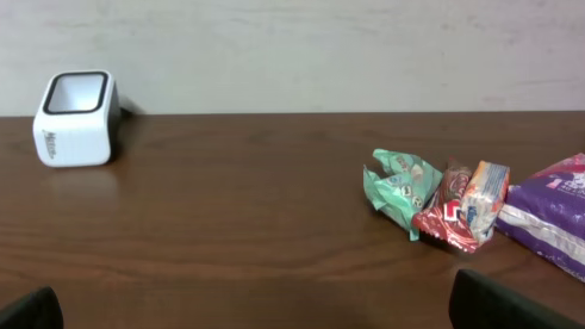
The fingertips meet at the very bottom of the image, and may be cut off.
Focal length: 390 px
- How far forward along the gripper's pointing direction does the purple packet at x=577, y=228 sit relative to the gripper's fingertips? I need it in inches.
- 7.3 in
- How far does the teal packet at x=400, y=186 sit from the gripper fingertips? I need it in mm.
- 304 mm
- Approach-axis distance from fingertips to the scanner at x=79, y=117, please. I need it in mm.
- 363 mm
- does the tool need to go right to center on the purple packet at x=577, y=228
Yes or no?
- yes
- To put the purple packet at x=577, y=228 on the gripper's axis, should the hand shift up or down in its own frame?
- down
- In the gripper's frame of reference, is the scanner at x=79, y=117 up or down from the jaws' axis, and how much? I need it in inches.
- down 2.3 in
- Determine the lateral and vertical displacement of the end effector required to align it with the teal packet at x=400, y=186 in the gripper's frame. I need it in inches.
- right 5.7 in, down 3.6 in
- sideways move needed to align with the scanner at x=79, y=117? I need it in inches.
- left 7.7 in
